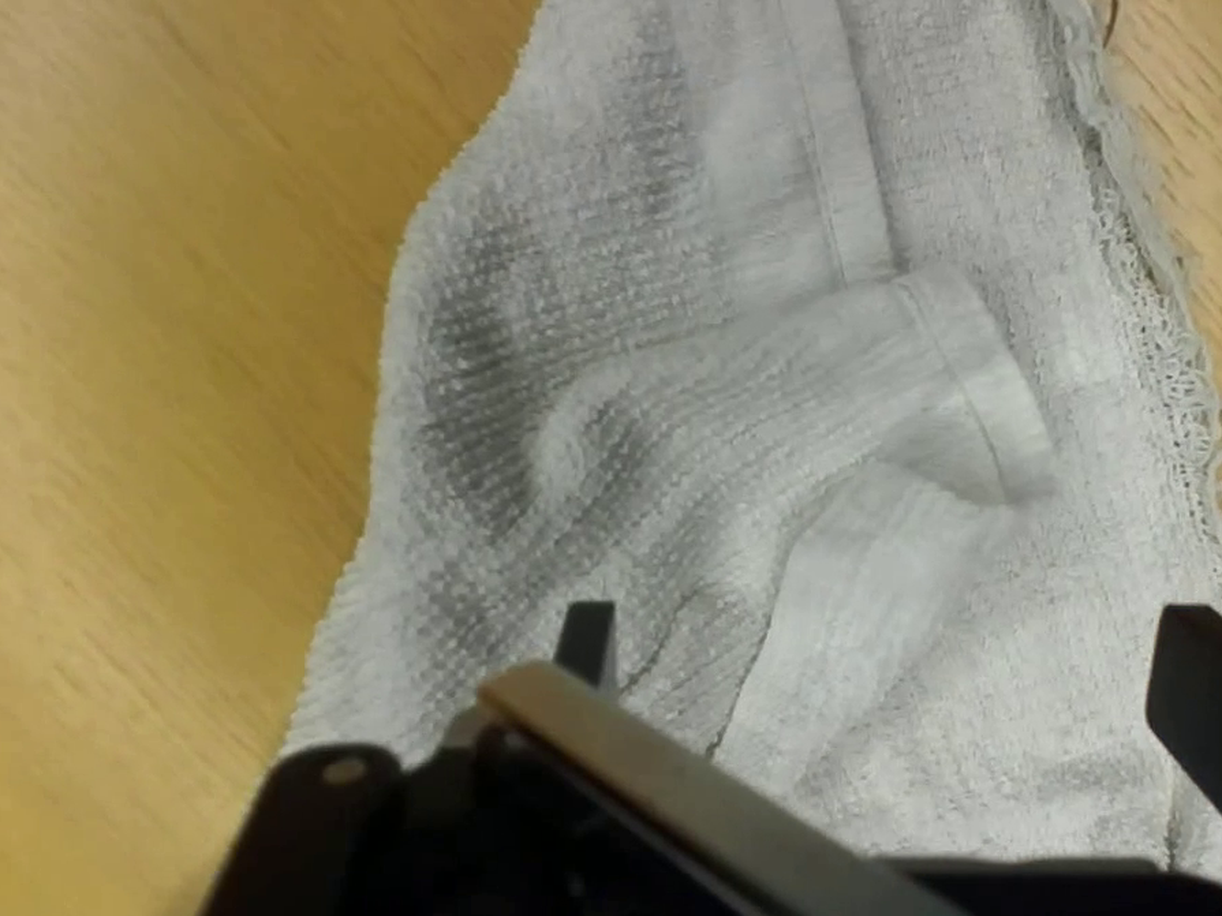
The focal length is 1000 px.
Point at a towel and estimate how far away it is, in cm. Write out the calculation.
Pixel: (800, 397)
Endpoints: (380, 377), (1215, 446)
Size in the image = sqrt((1215 - 380)**2 + (446 - 377)**2) = 838 px
True size ~ 20.8 cm
Depth = focal length * true size / size in the image = 1000 * 20.8 / 838 = 24.8 cm
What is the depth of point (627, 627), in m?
0.271
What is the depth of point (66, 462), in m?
0.298
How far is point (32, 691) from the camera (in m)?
0.310
